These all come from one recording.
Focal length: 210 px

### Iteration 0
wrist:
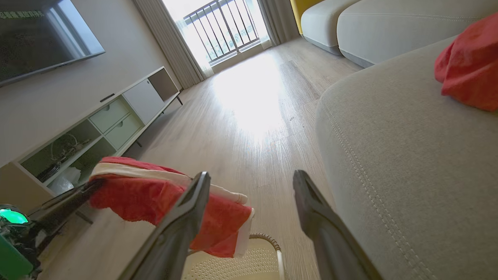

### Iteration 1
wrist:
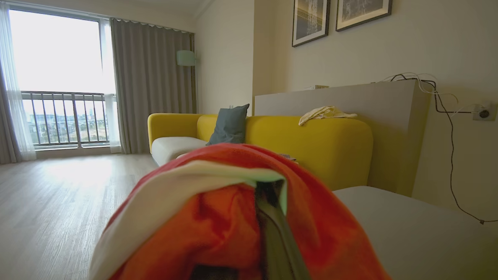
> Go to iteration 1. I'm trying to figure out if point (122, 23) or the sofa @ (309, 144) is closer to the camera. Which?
The sofa @ (309, 144).
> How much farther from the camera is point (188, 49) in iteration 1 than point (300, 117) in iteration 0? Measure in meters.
2.25 meters.
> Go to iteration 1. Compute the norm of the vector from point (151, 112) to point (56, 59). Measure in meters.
1.32 meters.
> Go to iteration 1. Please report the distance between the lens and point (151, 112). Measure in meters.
3.23 meters.
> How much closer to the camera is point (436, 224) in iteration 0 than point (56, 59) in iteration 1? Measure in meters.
2.47 meters.
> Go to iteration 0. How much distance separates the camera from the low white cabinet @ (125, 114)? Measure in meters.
1.63 meters.
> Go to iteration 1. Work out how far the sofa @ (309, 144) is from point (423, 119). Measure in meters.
0.55 meters.
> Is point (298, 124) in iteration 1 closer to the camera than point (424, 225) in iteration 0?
No.
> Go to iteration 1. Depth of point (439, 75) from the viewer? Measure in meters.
1.06 meters.
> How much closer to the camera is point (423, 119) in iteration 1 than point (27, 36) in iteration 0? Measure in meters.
0.36 meters.
